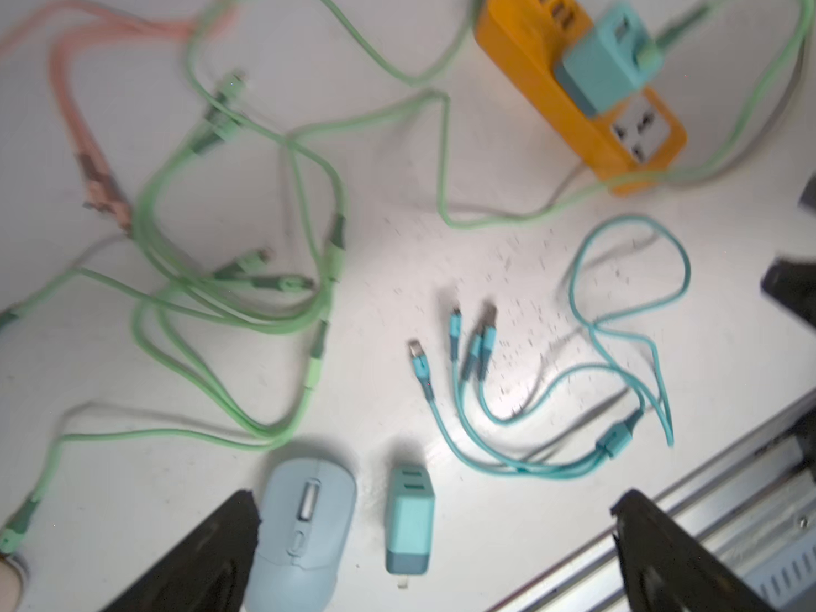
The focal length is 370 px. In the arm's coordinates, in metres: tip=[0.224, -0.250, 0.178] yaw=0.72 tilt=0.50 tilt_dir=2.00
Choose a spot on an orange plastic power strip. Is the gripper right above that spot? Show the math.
Orange plastic power strip: pixel (532, 17)
Spot straight below the gripper: (395, 376)
Error right in the image ≈ 0.087 m
Error up in the image ≈ 0.222 m
Image right, in the arm's axes = (cos(yaw), sin(yaw)) = (cos(0.72), sin(0.72)) = (0.752, 0.659)
Image up, in the arm's axes = (-sin(yaw), cos(yaw)) = (-0.659, 0.752)
Move = error right · image right + error up · image up = 0.087 · (0.752, 0.659) + 0.222 · (-0.659, 0.752) = (-0.081, 0.224) m
Goal = tip + move = (0.224, -0.250) + (-0.081, 0.224) = (0.143, -0.026) m
Length of the move = √((-0.081)² + 0.224²) = 0.238 m
Lined up (within 0.02 m)? 0.238 ≥ 0.02, so no
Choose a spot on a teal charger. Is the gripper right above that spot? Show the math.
Teal charger: pixel (410, 501)
Spot straight below the gripper: (395, 376)
Error right in the image ≈ 0.006 m
Error up in the image ≈ -0.063 m
Image right, in the arm's axes = (cos(yaw), sin(yaw)) = (cos(0.72), sin(0.72)) = (0.752, 0.659)
Image up, in the arm's axes = (-sin(yaw), cos(yaw)) = (-0.659, 0.752)
Move = error right · image right + error up · image up = 0.006 · (0.752, 0.659) + (-0.063) · (-0.659, 0.752) = (0.046, -0.043) m
Goal = tip + move = (0.224, -0.250) + (0.046, -0.043) = (0.270, -0.293) m
Length of the move = √(0.046² + (-0.043)²) = 0.063 m
Lined up (within 0.02 m)? 0.063 ≥ 0.02, so no
